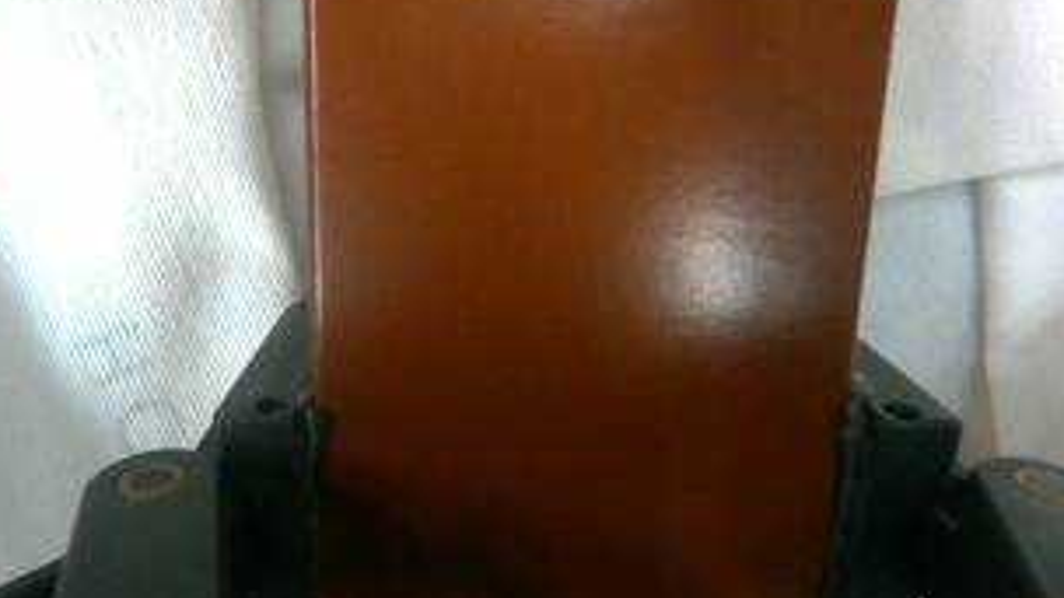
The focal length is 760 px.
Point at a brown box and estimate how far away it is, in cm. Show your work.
Location: (596, 243)
Opposite edges: (316, 307), (855, 307)
Span in pixels = 855 - 316 = 539 px
Real span ~ 5.4 cm
Depth = focal length * real span / span in pixels = 760 * 5.4 / 539 = 7.6 cm
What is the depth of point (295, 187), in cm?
11.7
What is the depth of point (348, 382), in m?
0.078
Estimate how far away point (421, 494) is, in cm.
7.9
